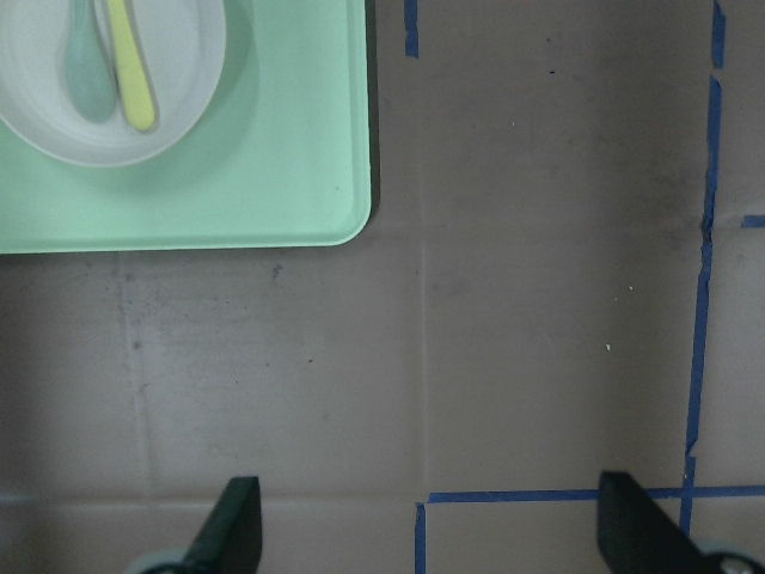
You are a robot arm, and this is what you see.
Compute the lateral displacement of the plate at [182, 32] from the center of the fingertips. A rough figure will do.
Looks like 17 cm left.
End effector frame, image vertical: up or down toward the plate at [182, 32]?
It's up.
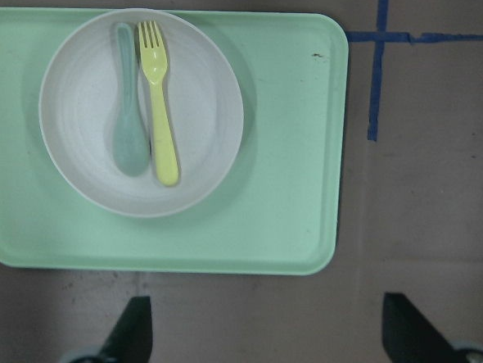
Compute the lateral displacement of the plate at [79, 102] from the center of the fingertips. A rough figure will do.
Looks like 17 cm left.
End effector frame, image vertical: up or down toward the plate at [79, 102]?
It's up.
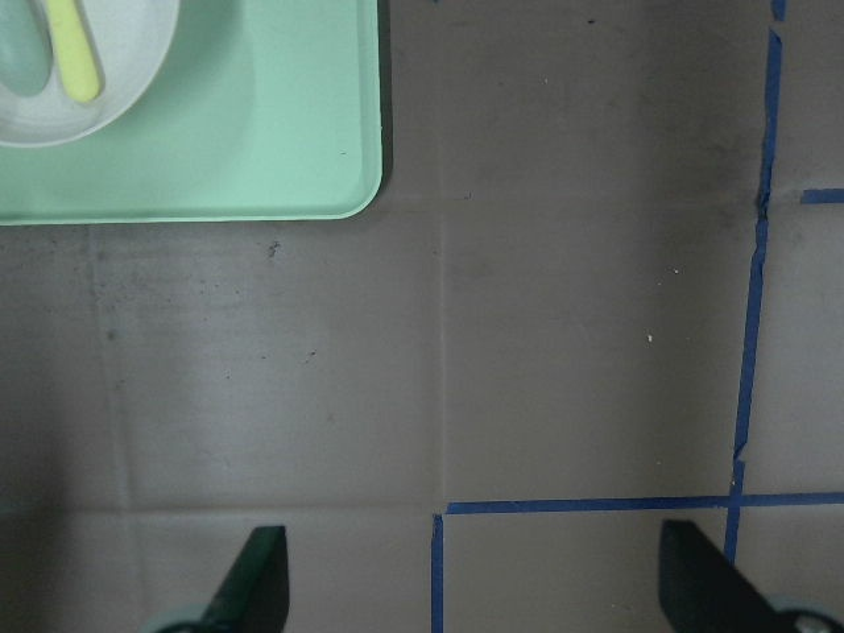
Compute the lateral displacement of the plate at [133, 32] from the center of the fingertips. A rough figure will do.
Looks like 21 cm left.
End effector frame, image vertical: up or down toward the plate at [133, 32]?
It's up.
